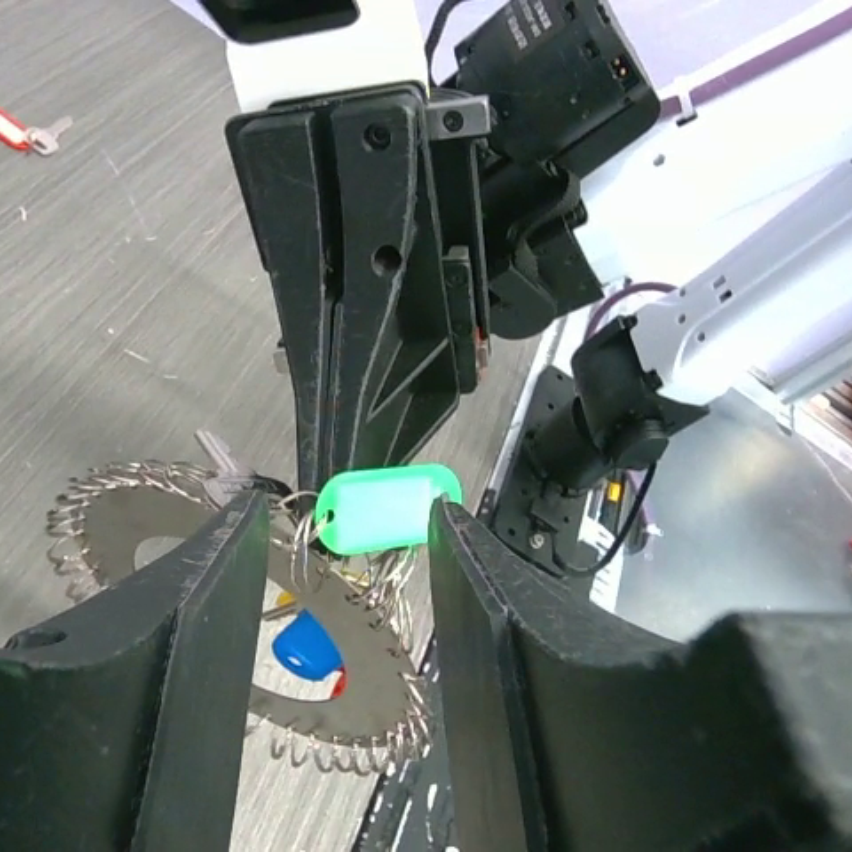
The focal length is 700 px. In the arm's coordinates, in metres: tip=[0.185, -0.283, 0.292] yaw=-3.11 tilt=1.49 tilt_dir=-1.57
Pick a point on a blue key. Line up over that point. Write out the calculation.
Blue key: at (306, 648)
Going straight down, the gripper lands at: (145, 740)
Offset right in the image ≈ 0.022 m
Offset up in the image ≈ -0.004 m
Image right, in the arm's axes = (cos(yaw), sin(yaw)) = (cos(-3.11), sin(-3.11)) = (-1.000, -0.032)
Image up, in the arm's axes = (-sin(yaw), cos(yaw)) = (0.032, -1.000)
Move = offset right * image right + offset up * image up = 0.022 * (-1.000, -0.032) + (-0.004) * (0.032, -1.000) = (-0.022, 0.003) m
Goal = tip + move = (0.185, -0.283) + (-0.022, 0.003) = (0.163, -0.280) m
Length of the move = sqrt((-0.022)^2 + 0.003^2) = 0.022 m
Lined up before the move (within 0.02 m)? 0.022 >= 0.02, so no
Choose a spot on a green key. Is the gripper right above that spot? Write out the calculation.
Green key: at (368, 510)
Going straight down, the gripper lands at: (145, 740)
Offset right in the image ≈ 0.018 m
Offset up in the image ≈ 0.016 m
Image right, in the arm's axes = (cos(yaw), sin(yaw)) = (cos(-3.11), sin(-3.11)) = (-1.000, -0.032)
Image up, in the arm's axes = (-sin(yaw), cos(yaw)) = (0.032, -1.000)
Move = offset right * image right + offset up * image up = 0.018 * (-1.000, -0.032) + 0.016 * (0.032, -1.000) = (-0.017, -0.017) m
Goal = tip + move = (0.185, -0.283) + (-0.017, -0.017) = (0.168, -0.300) m
Length of the move = sqrt((-0.017)^2 + (-0.017)^2) = 0.024 m
Lined up (within 0.02 m)? 0.024 >= 0.02, so no
